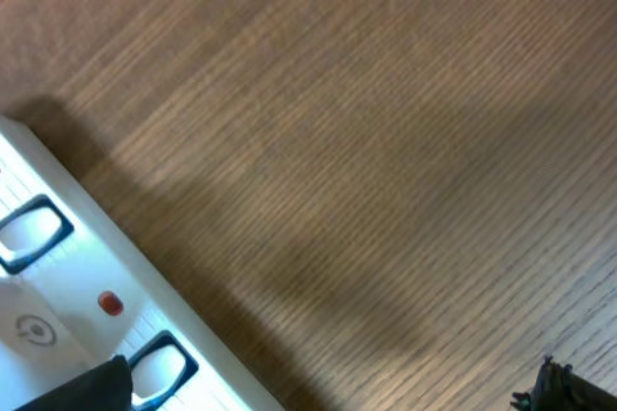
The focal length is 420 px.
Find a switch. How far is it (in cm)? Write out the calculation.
Position in the image: (30, 231)
Edge pixels: (16, 217), (38, 250)
Span in the image = √((38 - 16)² + (250 - 217)²) = 40 px
Actual span ≈ 1.2 cm
Distance = focal length × actual span / span in the image = 420 × 1.2 / 40 = 12.6 cm
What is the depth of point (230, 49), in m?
0.139
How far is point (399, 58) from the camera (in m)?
0.136
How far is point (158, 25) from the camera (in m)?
0.140
